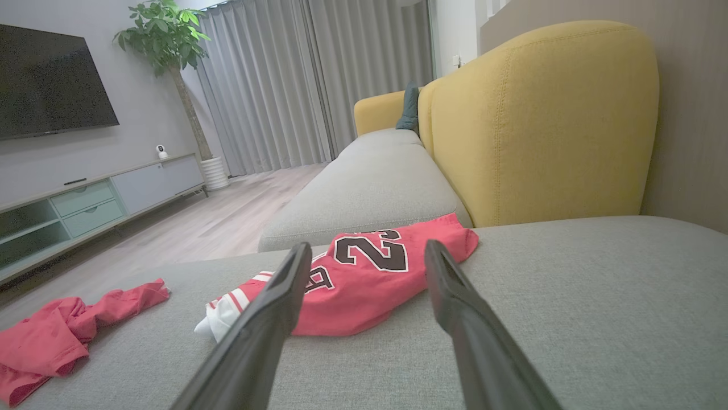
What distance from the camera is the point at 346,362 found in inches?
10.07

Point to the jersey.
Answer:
(364, 285)

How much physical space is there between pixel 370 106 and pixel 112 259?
8.057 ft

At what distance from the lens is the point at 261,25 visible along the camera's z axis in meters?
3.39

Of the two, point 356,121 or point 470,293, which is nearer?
point 470,293

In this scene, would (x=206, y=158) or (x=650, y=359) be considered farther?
(x=206, y=158)

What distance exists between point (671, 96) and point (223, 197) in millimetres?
3216

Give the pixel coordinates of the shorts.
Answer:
[52, 336]

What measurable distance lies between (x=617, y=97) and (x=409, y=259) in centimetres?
48.9

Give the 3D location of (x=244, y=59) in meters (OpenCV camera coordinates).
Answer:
(-1.545, -2.178, 3.562)

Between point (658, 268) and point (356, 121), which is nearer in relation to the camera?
point (658, 268)

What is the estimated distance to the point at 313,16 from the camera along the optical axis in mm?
3325

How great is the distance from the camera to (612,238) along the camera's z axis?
14.78 inches

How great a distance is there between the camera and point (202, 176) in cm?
308.3

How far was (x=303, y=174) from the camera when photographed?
3299 millimetres

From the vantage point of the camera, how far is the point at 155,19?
2.71 m

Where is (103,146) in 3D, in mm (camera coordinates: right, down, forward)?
(-2321, -730, 2404)

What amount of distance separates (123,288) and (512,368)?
0.68 metres

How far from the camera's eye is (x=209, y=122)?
3.79 metres
